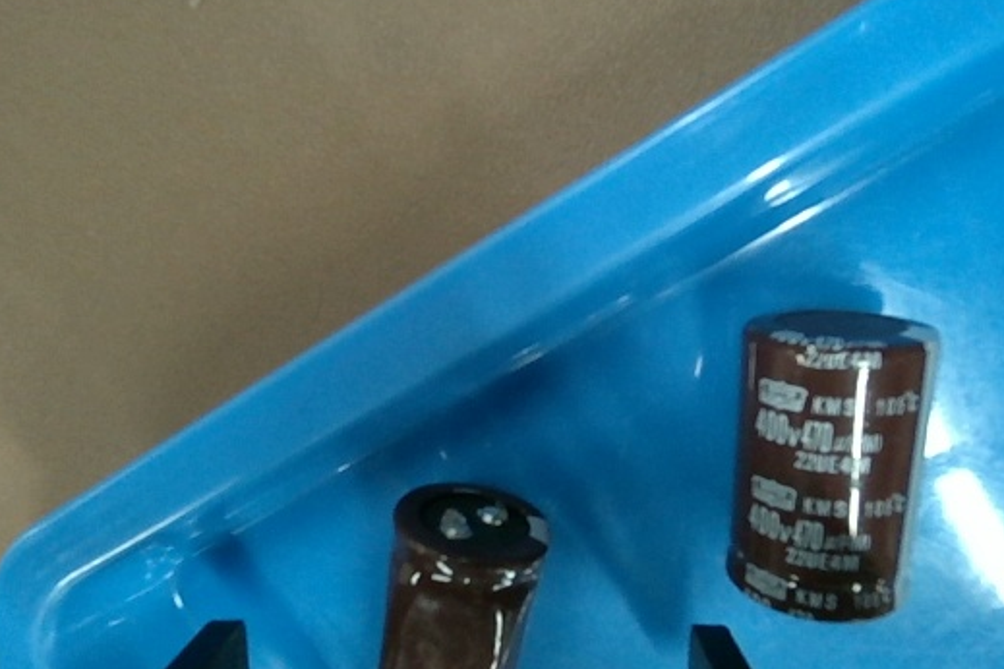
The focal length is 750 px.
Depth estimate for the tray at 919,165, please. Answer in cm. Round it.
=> 12
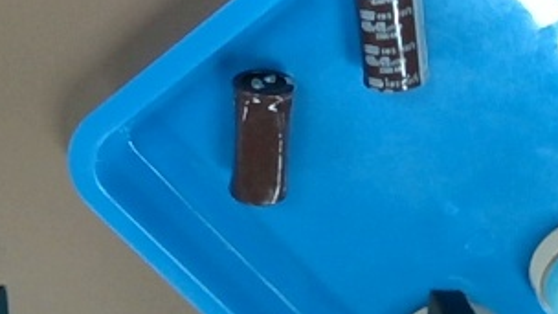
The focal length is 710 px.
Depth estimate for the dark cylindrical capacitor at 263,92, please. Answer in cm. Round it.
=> 32
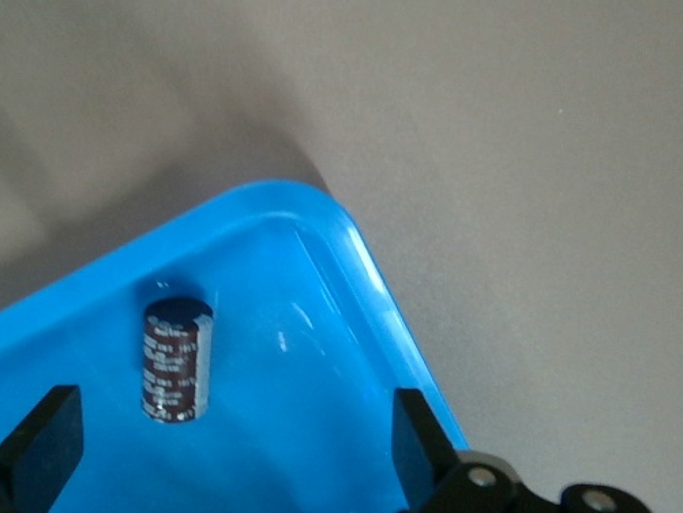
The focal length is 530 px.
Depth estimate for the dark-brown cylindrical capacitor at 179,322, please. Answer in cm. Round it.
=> 21
